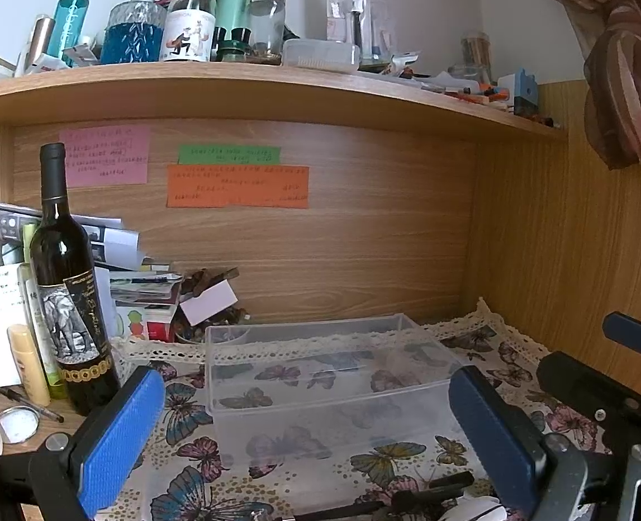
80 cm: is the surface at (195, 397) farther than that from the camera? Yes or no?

No

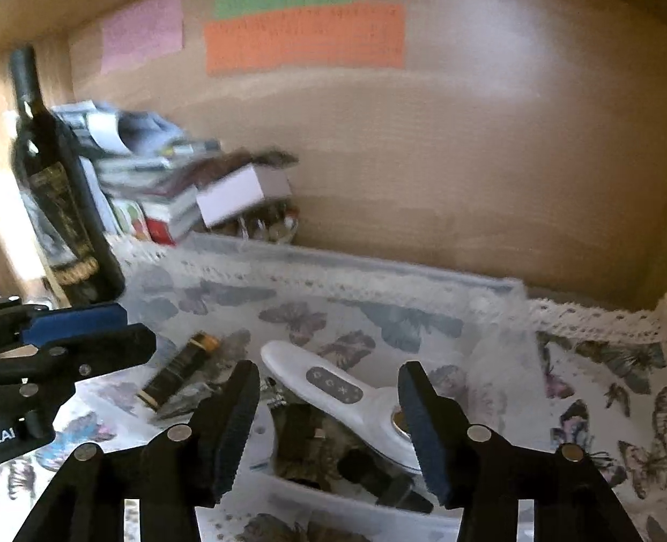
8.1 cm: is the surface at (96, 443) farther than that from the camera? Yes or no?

Yes

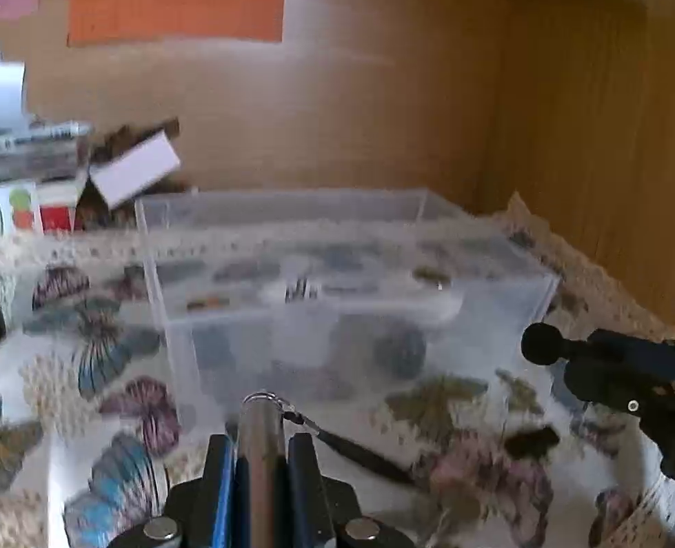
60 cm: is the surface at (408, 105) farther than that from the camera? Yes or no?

No

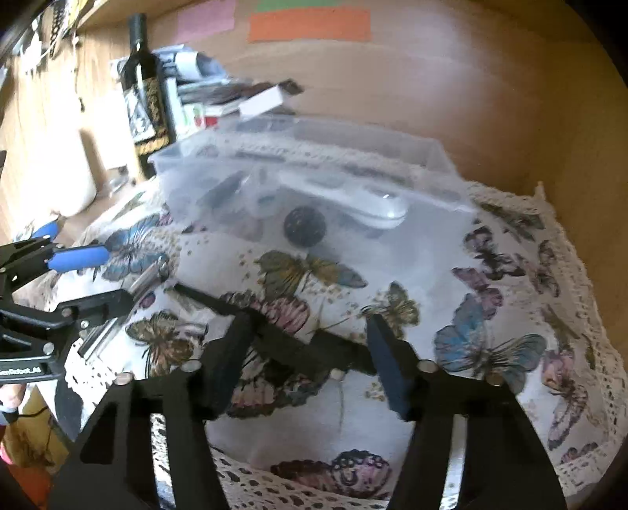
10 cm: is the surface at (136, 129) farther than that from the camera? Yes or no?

Yes

